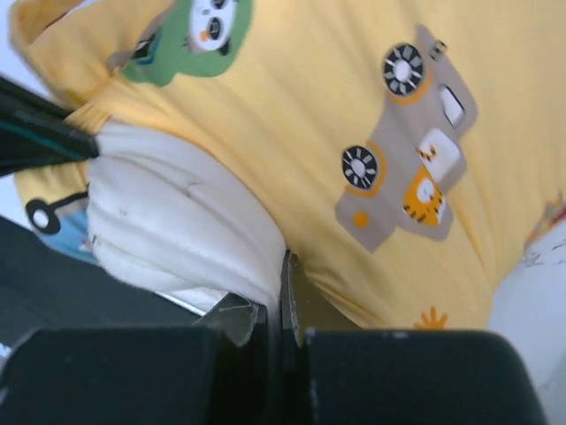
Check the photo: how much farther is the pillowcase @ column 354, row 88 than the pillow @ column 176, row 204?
0.029 metres.
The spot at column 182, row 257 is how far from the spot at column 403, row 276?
0.092 metres.
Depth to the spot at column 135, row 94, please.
0.151 metres.
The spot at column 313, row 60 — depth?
0.146 metres.
